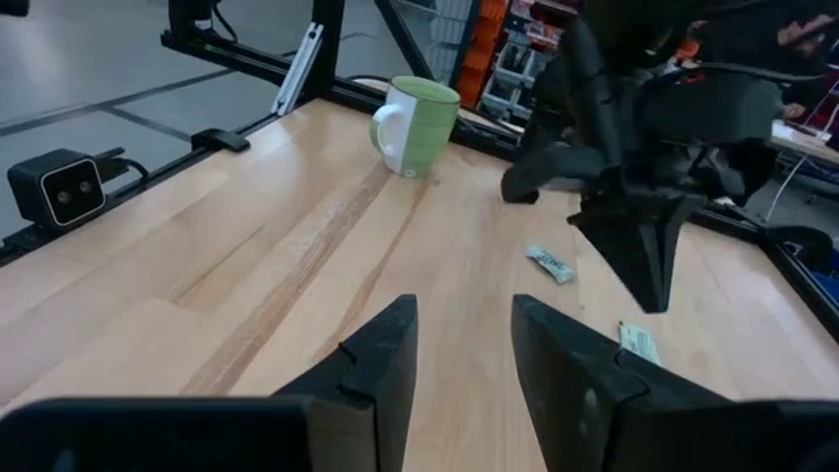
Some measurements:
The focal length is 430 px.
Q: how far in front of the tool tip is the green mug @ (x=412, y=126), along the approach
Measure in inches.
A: 15.7 in
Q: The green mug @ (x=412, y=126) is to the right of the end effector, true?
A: No
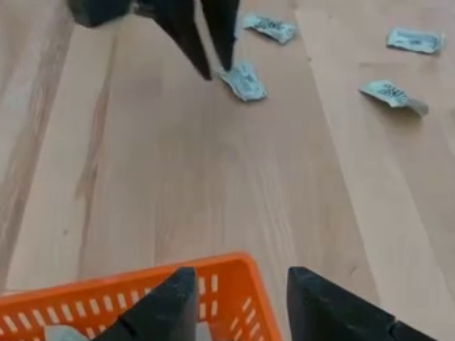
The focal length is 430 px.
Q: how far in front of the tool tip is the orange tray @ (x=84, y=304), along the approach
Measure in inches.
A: 3.4 in
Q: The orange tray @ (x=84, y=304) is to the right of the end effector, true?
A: No
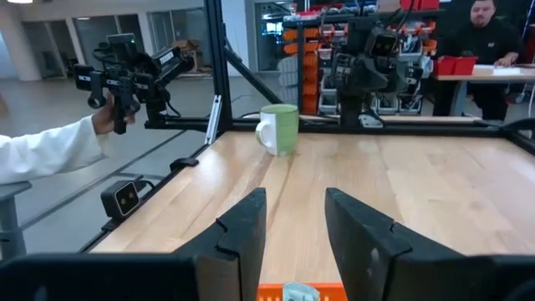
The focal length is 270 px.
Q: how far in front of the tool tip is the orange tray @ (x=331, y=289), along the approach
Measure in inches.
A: 3.0 in
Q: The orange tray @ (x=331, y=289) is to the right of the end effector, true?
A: Yes
